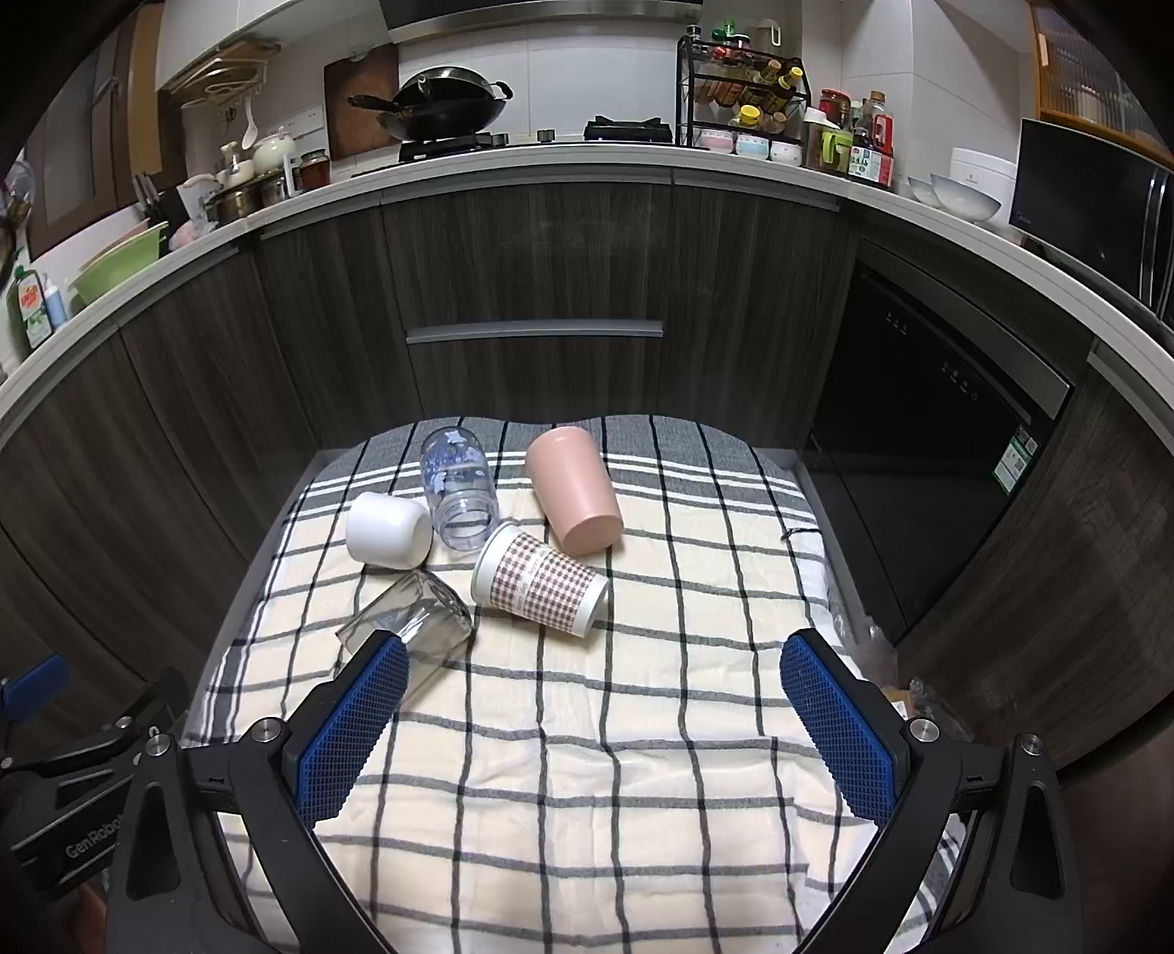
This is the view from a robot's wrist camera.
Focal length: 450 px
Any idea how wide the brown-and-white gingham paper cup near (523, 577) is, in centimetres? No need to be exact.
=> 6 cm
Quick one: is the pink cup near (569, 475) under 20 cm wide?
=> yes
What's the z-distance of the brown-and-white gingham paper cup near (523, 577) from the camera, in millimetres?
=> 331 mm
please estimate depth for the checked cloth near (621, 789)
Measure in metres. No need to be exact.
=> 0.27 m
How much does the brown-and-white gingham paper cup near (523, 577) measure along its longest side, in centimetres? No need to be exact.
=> 10 cm
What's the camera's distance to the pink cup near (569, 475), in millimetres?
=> 404 mm
